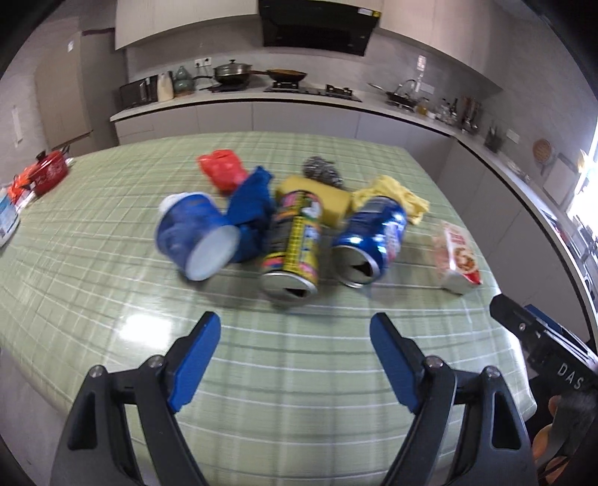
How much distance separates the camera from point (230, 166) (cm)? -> 31.2 centimeters.
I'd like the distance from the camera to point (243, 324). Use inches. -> 8.0 inches.
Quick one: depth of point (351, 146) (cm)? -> 51.5 centimeters.
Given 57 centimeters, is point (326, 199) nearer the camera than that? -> Yes.
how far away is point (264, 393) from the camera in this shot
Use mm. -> 162 millimeters.
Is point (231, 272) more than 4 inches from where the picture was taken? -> Yes.
